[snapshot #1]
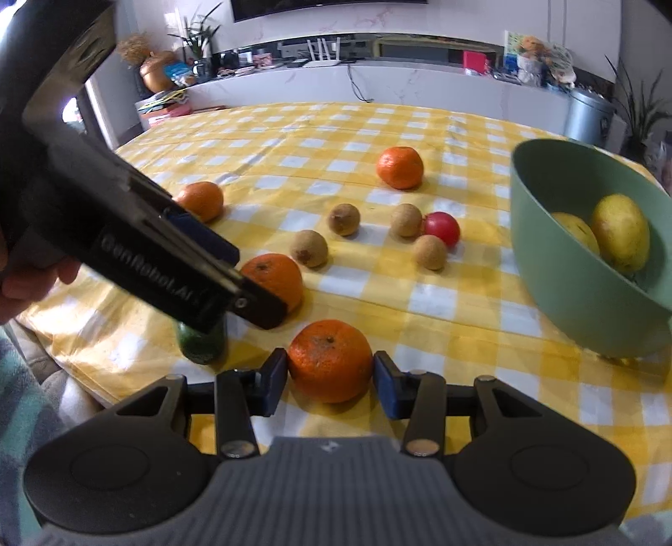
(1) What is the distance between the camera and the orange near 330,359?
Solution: 12.6 cm
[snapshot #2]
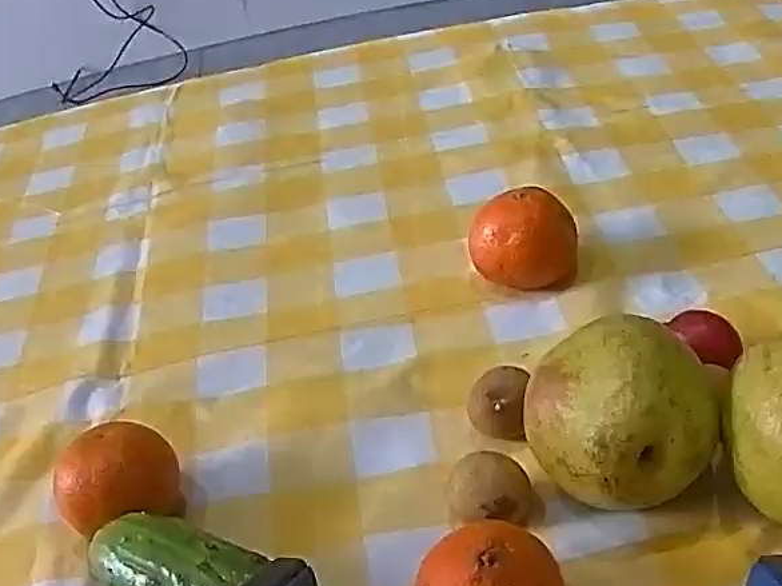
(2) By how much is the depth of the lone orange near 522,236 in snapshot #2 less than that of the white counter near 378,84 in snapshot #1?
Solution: 100.4 cm
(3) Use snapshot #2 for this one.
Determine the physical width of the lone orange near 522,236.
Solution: 4.7 cm
